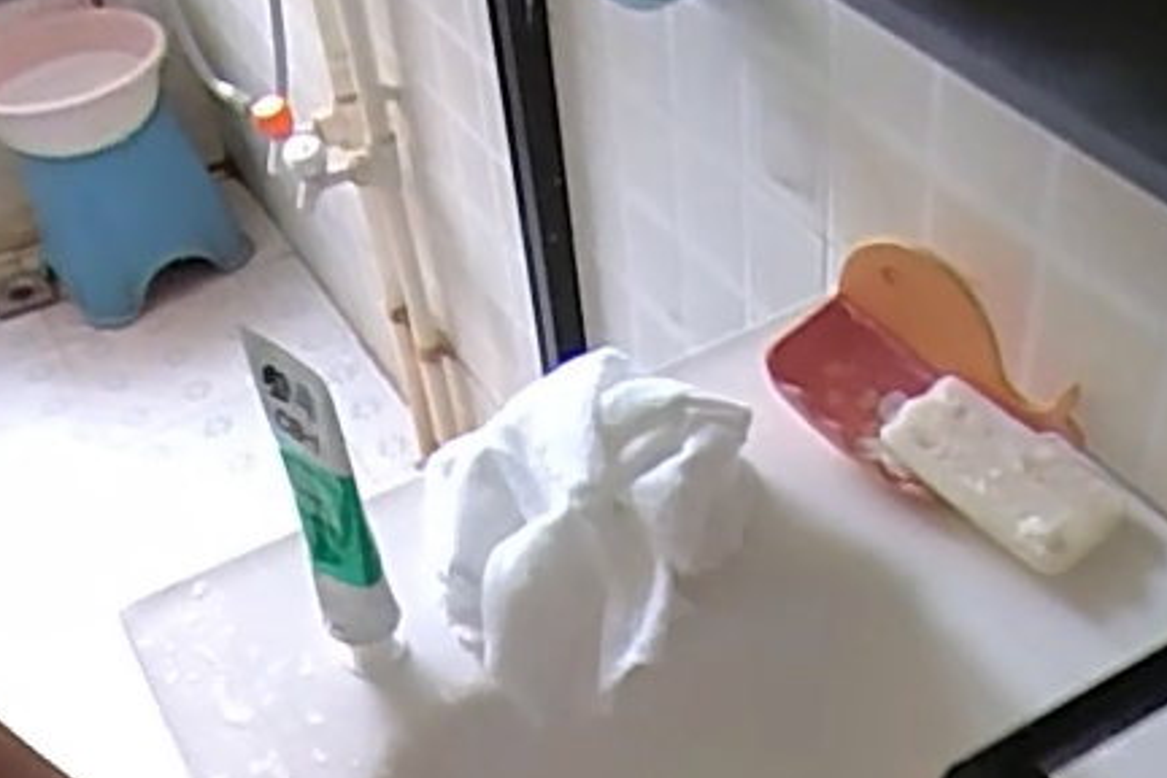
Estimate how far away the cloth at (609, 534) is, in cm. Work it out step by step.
Edges: (596, 349), (596, 712)
True size: about 18.5 cm
Size in pixels = 712 - 349 = 363 px
Focal length: about 1510 px
Distance = focal length * true size / size in pixels = 1510 * 18.5 / 363 = 77.0 cm
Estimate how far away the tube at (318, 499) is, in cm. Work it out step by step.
Edges: (278, 344), (375, 671)
True size: about 15.3 cm
Size in pixels = sqrt((375 - 278)^2 + (671 - 344)^2) = 341 px
Distance = focal length * true size / size in pixels = 1510 * 15.3 / 341 = 67.8 cm
